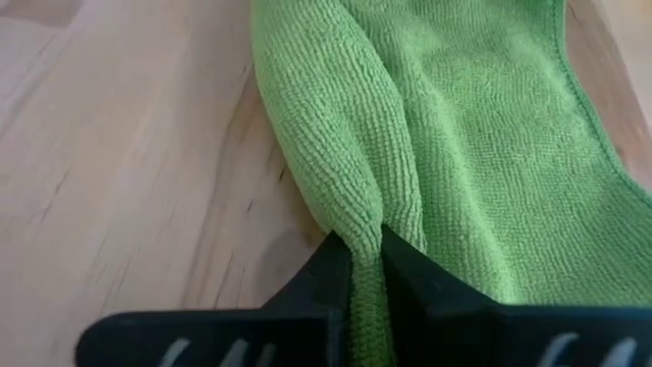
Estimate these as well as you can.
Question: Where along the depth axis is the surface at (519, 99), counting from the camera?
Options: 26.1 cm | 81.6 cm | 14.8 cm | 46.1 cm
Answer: 14.8 cm

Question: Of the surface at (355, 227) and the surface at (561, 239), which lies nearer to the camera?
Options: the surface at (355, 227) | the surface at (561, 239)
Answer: the surface at (355, 227)

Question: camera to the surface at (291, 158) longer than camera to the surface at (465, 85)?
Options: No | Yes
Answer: No

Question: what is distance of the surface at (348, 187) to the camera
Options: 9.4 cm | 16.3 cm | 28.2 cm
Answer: 9.4 cm

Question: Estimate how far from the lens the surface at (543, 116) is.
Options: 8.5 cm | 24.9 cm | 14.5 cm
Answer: 14.5 cm

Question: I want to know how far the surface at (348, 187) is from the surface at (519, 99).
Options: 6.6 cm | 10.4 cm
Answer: 10.4 cm

